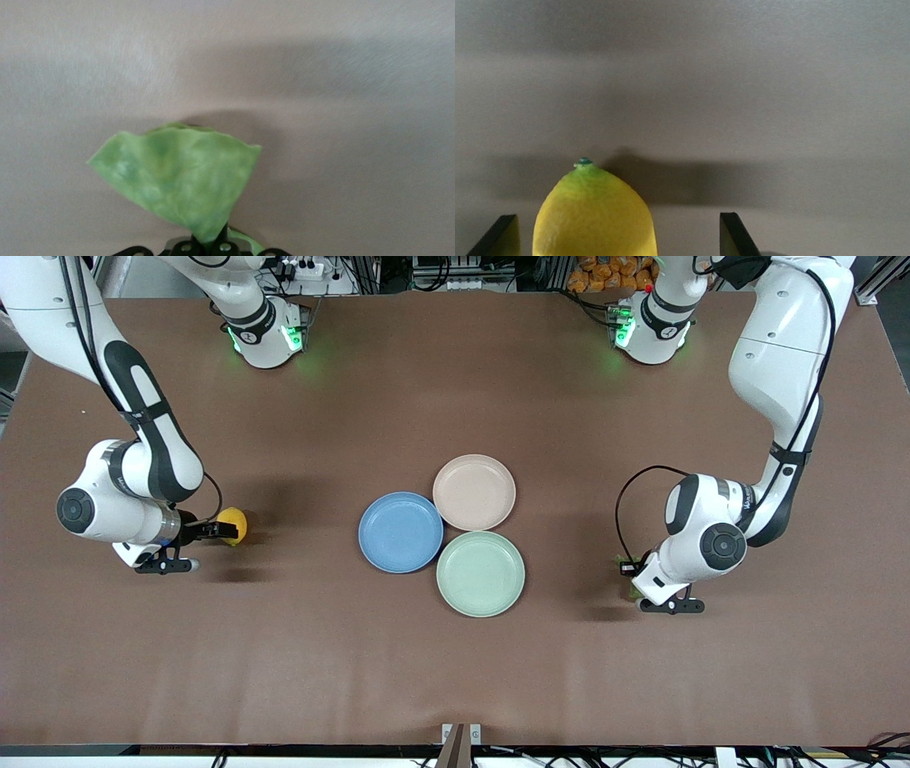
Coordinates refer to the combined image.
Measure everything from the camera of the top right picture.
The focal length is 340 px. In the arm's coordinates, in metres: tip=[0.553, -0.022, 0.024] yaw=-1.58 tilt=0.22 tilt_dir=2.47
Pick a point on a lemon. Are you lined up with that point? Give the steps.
Lemon: pixel (594, 232)
Where the gripper would land: (620, 218)
Gap right in the picture ≈ -0.010 m
Gap up in the picture ≈ -0.001 m
Picture right, in the arm's axes = (cos(yaw), sin(yaw)) = (cos(-1.58), sin(-1.58)) = (-0.009, -1.000)
Picture up, in the arm's axes = (-sin(yaw), cos(yaw)) = (1.000, -0.009)
Move = gap right × picture right + gap up × picture up = -0.010 × (-0.009, -1.000) + (-0.001) × (1.000, -0.009) = (-0.001, 0.010) m
New position = tip + move = (0.553, -0.022) + (-0.001, 0.010) = (0.552, -0.012) m
Distance to move = √((-0.001)² + 0.010²) = 0.010 m
Lined up (within 0.02 m)? 0.010 < 0.02, so yes
